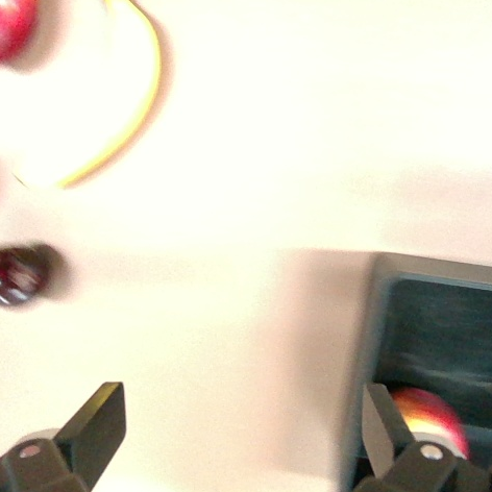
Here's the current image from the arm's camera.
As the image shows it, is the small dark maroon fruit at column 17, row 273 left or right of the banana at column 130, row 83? left
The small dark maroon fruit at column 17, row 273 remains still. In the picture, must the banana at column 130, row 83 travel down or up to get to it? down
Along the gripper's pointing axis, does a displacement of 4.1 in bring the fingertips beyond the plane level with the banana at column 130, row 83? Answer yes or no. no
